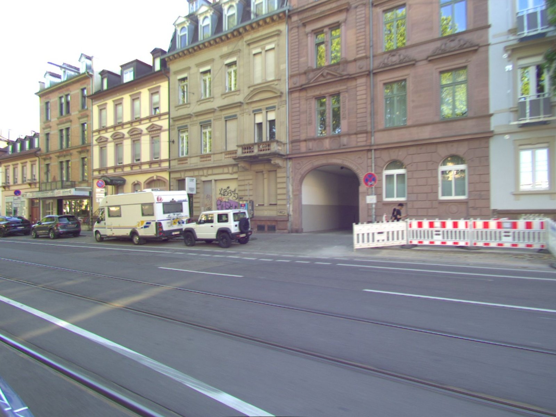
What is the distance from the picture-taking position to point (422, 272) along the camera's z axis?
8.90 meters

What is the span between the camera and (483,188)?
50.6 feet

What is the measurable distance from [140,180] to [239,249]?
1623 centimetres

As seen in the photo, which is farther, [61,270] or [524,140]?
[524,140]

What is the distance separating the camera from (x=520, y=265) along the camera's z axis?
10.1 m

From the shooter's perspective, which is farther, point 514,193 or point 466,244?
point 514,193

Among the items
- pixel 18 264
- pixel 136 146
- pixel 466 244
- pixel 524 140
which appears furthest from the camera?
pixel 136 146

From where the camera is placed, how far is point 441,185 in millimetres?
16495

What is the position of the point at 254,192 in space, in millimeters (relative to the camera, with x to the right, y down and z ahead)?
(-1505, -970, 21917)

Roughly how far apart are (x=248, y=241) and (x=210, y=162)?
9.18 m

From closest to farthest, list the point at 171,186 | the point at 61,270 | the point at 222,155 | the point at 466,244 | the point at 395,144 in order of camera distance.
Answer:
the point at 61,270, the point at 466,244, the point at 395,144, the point at 222,155, the point at 171,186

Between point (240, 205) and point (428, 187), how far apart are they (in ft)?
36.0

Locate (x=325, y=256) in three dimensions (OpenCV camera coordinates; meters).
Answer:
(1.77, 1.75, 13.06)

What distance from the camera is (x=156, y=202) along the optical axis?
17446mm

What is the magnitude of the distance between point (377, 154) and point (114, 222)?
14.8 meters

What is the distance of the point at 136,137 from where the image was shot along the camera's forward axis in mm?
28500

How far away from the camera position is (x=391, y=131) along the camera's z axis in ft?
57.6

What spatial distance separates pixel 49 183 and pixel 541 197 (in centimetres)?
4259

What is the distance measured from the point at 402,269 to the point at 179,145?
67.1 ft

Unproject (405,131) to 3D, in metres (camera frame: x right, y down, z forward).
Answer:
(6.23, -3.67, 17.17)

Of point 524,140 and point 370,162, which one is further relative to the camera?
point 370,162

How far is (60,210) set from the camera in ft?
118

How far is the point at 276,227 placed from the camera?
21.1 metres
